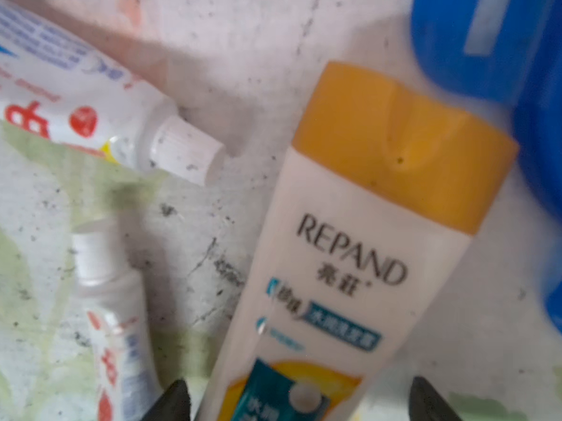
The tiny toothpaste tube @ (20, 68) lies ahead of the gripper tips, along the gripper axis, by 1.3 centimeters.
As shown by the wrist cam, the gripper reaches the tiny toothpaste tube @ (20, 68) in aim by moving up.
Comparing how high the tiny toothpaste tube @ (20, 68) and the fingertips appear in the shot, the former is higher.
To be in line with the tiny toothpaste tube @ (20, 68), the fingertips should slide 6.2 centimeters to the left.
